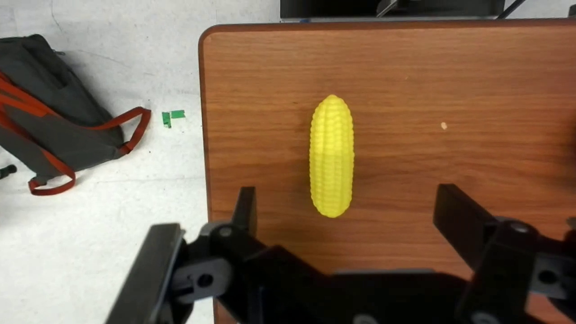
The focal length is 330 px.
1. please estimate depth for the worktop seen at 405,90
Along the camera's viewing axis, the worktop seen at 405,90 is 25.9 centimeters out.
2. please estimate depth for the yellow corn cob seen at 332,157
Along the camera's viewing axis, the yellow corn cob seen at 332,157 is 22.7 centimeters out.
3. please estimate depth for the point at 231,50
Along the camera's viewing axis, the point at 231,50 is 25.7 centimeters out.
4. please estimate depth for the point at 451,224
Along the camera's viewing axis, the point at 451,224 is 14.7 centimeters out.
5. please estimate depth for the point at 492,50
Along the camera's viewing axis, the point at 492,50 is 25.0 centimeters out.
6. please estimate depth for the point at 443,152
Along the camera's viewing axis, the point at 443,152 is 27.0 centimeters out.
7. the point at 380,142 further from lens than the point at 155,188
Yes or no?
No.
